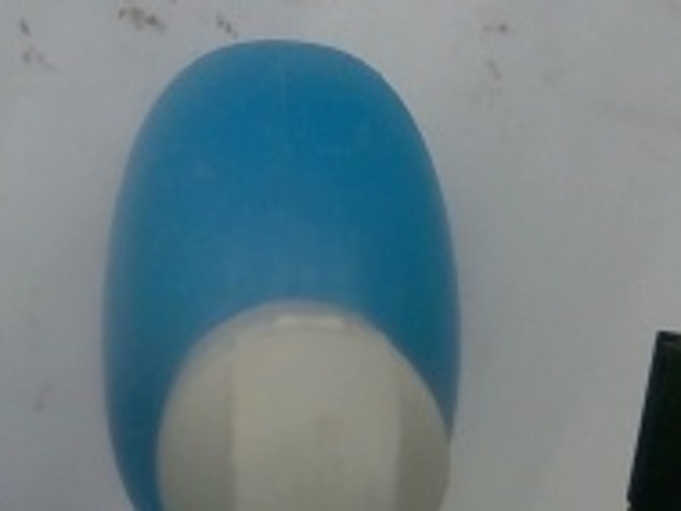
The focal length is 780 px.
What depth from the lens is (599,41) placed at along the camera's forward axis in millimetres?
285

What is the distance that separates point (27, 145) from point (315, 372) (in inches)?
8.03

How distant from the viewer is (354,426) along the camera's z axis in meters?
0.082

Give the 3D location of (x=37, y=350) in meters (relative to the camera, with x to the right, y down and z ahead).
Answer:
(-0.108, 0.034, 0.265)

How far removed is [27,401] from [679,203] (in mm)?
245

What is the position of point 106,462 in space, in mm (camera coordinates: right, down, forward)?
(-87, 77, 276)

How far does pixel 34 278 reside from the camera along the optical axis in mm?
261

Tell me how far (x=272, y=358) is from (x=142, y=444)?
26mm

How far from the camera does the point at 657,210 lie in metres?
0.300

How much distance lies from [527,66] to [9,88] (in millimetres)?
174

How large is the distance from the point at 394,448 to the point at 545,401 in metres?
0.242

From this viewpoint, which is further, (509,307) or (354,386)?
(509,307)

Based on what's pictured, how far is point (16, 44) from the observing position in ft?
0.814

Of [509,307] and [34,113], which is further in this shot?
[509,307]

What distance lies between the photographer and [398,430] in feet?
0.274

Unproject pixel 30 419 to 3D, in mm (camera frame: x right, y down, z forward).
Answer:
(-112, 59, 268)

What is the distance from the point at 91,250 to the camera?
0.263 meters

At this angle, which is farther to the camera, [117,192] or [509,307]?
[509,307]

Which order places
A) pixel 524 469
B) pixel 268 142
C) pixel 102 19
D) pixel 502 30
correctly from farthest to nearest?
1. pixel 524 469
2. pixel 502 30
3. pixel 102 19
4. pixel 268 142

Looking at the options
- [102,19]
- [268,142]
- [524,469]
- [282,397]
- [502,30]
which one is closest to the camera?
[282,397]

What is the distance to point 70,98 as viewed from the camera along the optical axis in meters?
0.254

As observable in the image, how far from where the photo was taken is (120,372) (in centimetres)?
10.6

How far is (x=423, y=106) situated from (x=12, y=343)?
0.165 meters
